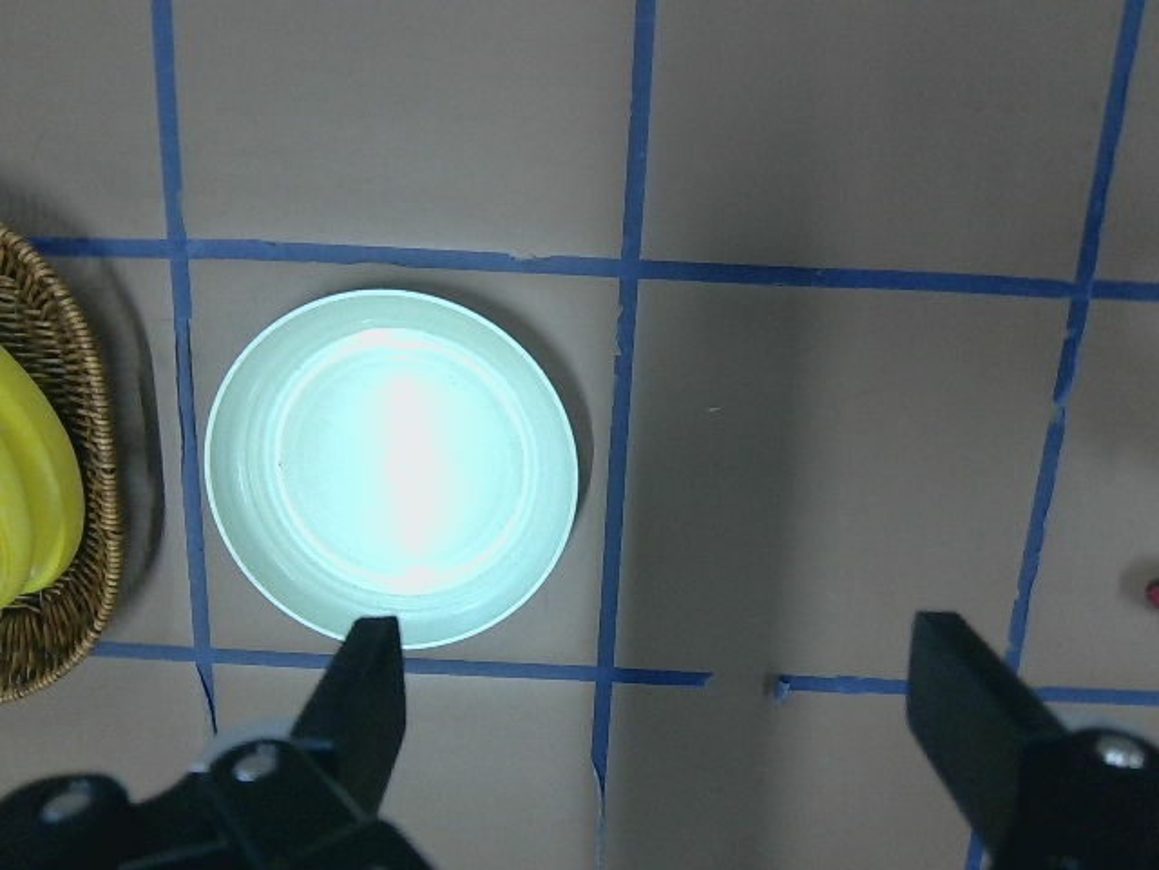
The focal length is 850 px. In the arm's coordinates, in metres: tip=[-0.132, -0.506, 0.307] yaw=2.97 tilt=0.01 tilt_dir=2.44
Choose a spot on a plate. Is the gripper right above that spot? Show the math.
Plate: at (392, 472)
Going straight down, the gripper lands at: (623, 384)
Offset right in the picture ≈ -0.128 m
Offset up in the picture ≈ -0.047 m
Picture right, in the arm's axes = (cos(yaw), sin(yaw)) = (cos(2.97), sin(2.97)) = (-0.985, 0.171)
Picture up, in the arm's axes = (-sin(yaw), cos(yaw)) = (-0.171, -0.985)
Move = offset right · picture right + offset up · picture up = -0.128 · (-0.985, 0.171) + (-0.047) · (-0.171, -0.985) = (0.134, 0.024) m
New position = tip + move = (-0.132, -0.506) + (0.134, 0.024) = (0.002, -0.482) m
Length of the move = √(0.134² + 0.024²) = 0.136 m
Lined up (within 0.02 m)? 0.136 ≥ 0.02, so no
